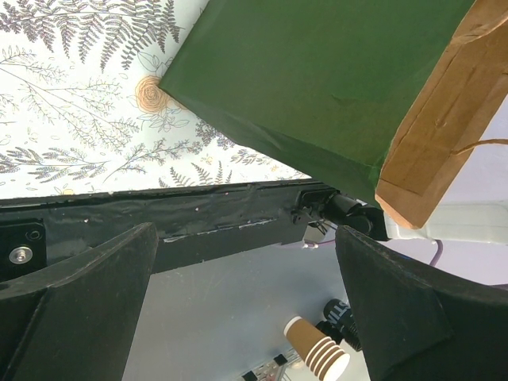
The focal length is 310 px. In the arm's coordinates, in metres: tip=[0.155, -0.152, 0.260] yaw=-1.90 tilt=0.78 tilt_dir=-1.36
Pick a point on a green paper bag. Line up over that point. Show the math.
Green paper bag: pixel (311, 83)
Spot straight below the gripper: (91, 121)
Error right in the picture ≈ 0.080 m
Error up in the picture ≈ 0.055 m
Picture right, in the arm's axes = (cos(yaw), sin(yaw)) = (cos(-1.90), sin(-1.90)) = (-0.323, -0.946)
Picture up, in the arm's axes = (-sin(yaw), cos(yaw)) = (0.946, -0.323)
Move = error right · picture right + error up · picture up = 0.080 · (-0.323, -0.946) + 0.055 · (0.946, -0.323) = (0.026, -0.093) m
Target = tip + move = (0.155, -0.152) + (0.026, -0.093) = (0.181, -0.245) m
Length of the move = √(0.026² + (-0.093)²) = 0.097 m
Already lined up (within 0.02 m)? 0.097 ≥ 0.02, so no
